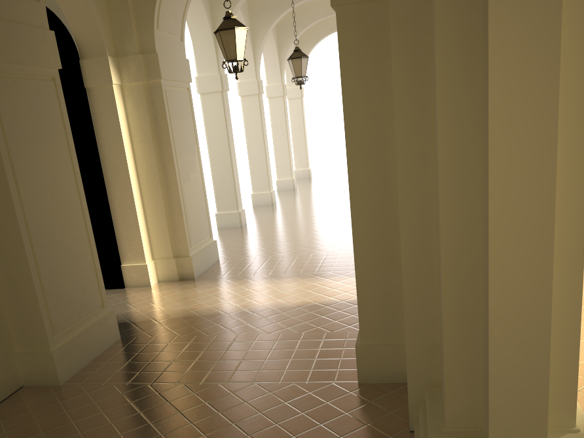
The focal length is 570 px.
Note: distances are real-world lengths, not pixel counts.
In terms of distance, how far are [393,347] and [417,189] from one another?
1.96 m

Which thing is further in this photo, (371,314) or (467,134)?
(371,314)

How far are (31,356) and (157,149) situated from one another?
499 cm

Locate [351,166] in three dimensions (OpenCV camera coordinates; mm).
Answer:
(553, -479, 5478)

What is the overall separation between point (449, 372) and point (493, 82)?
1884 mm

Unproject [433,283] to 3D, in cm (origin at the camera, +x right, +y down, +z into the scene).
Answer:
(112, 51, 452)

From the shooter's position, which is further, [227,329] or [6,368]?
[227,329]

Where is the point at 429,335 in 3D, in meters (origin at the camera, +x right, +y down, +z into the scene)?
(1.12, 0.95, 4.60)

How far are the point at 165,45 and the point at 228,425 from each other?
7584 mm

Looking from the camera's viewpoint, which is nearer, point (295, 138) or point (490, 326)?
point (490, 326)

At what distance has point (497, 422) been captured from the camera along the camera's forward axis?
11.4ft

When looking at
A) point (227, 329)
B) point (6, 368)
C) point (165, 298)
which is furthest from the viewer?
point (165, 298)

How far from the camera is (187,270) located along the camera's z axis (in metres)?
10.9

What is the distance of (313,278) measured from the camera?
10.0 metres

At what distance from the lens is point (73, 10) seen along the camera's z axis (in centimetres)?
977

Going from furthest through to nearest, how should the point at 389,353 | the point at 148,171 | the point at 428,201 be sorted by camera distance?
1. the point at 148,171
2. the point at 389,353
3. the point at 428,201

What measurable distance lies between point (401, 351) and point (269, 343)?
2.09 m

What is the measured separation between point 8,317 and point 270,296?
13.0ft

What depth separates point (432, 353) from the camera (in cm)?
461

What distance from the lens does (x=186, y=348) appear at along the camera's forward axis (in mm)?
7307

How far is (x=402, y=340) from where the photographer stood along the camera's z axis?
5684mm

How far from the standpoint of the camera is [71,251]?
7.16 metres

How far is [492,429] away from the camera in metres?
3.48
